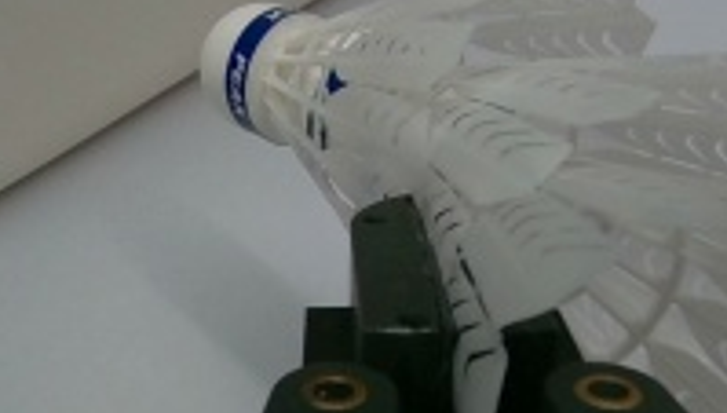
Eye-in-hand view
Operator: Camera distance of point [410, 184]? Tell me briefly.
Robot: Approximately 4.4 in.
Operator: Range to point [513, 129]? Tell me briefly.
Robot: Somewhere near 4.5 in.
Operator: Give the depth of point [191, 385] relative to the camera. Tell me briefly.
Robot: Depth: 7.9 in.
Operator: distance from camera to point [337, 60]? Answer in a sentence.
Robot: It's about 4.9 in away.
